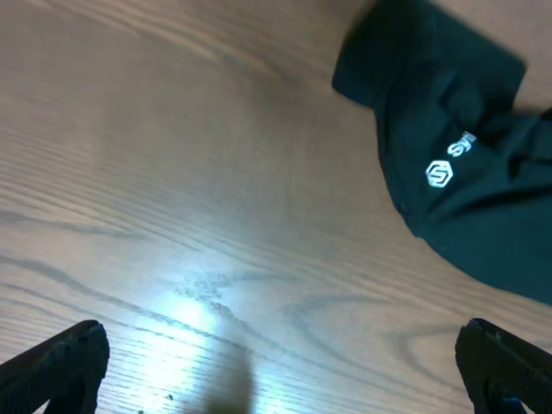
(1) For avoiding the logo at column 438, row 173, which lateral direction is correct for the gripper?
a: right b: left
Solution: b
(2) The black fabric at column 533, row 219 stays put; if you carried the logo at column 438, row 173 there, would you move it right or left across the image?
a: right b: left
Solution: a
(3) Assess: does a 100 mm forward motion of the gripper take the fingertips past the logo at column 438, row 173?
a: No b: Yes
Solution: a
